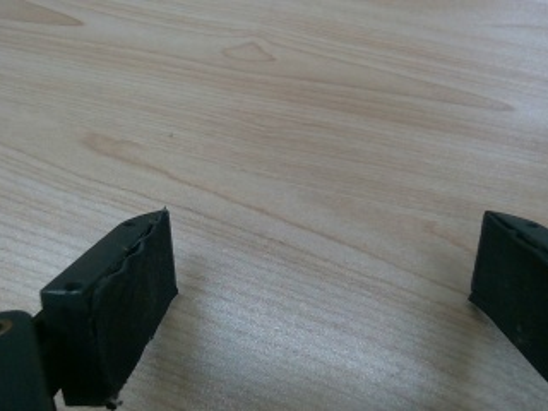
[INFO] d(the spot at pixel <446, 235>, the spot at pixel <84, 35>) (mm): 160
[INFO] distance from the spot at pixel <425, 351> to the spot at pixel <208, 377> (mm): 56
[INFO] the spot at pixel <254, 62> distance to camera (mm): 147
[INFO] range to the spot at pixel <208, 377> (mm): 94
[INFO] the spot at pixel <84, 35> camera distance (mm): 158
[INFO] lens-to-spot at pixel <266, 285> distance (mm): 104
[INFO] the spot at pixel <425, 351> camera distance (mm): 94
